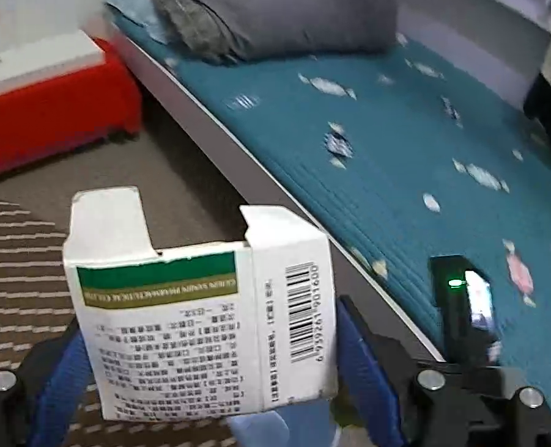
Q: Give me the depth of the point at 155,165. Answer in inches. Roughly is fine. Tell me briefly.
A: From where the picture was taken, the point at 155,165 is about 51 in away.
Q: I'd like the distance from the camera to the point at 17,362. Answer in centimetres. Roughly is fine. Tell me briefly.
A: Looking through the camera, the point at 17,362 is about 17 cm away.
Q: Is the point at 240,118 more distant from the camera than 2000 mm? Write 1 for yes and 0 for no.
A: 0
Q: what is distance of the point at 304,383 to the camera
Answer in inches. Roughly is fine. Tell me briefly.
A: From the lens, the point at 304,383 is about 4 in away.
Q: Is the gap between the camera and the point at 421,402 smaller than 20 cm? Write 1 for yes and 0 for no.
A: 1
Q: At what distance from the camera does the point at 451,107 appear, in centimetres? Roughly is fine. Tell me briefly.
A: The point at 451,107 is at a depth of 113 cm.
